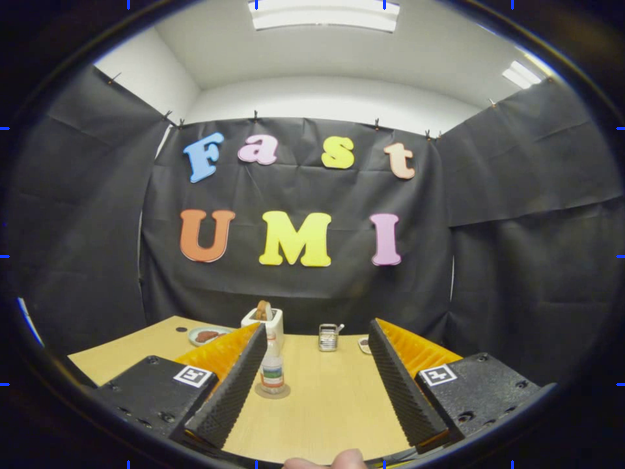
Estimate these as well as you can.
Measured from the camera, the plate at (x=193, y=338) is sixty-six centimetres away.
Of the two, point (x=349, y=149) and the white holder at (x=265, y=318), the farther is point (x=349, y=149).
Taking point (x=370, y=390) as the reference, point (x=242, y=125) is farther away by eighty-five centimetres.
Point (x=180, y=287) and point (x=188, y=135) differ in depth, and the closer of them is point (x=180, y=287).
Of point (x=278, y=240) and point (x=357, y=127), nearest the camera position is point (x=278, y=240).
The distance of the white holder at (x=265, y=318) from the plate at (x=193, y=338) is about thirty-four centimetres.
